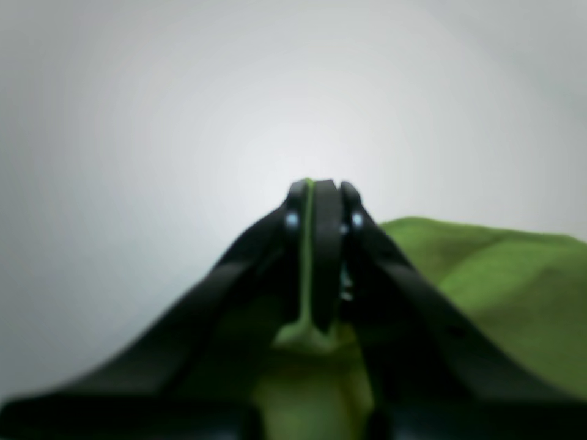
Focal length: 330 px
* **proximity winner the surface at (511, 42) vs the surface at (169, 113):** the surface at (169, 113)
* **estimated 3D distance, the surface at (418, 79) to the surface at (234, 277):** 0.175 metres
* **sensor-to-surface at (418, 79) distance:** 0.194 metres
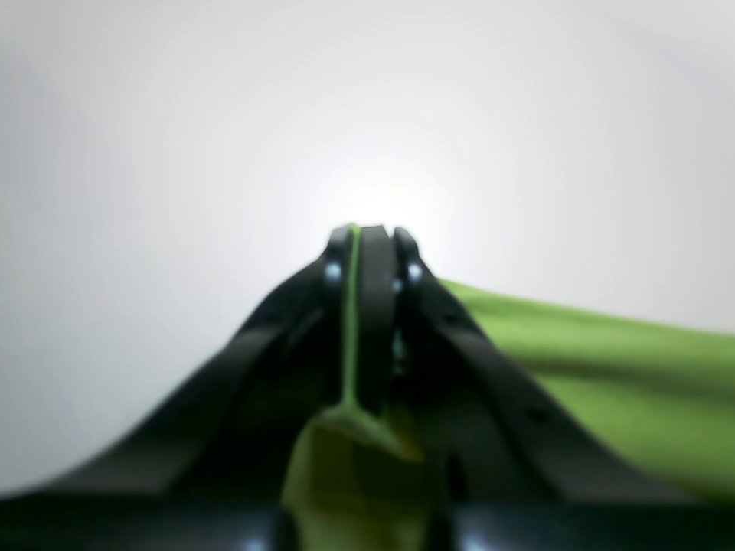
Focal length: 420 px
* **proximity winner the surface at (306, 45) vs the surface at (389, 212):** the surface at (389, 212)
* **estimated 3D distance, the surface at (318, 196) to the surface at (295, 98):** 0.062 metres
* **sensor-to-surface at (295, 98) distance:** 0.223 metres
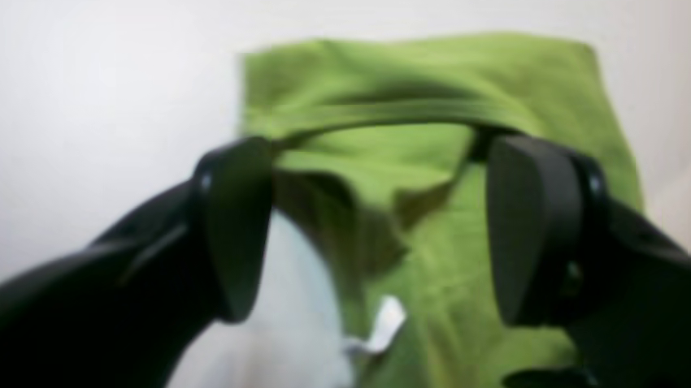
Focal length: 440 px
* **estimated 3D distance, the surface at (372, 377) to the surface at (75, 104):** 0.160 metres
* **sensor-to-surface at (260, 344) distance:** 0.177 metres
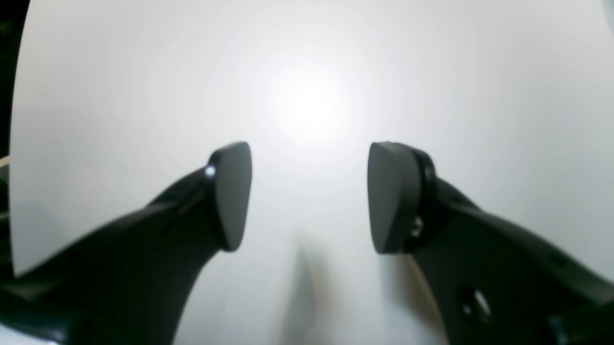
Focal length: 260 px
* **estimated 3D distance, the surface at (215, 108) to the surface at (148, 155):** 0.081 metres
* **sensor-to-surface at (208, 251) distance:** 0.088 metres
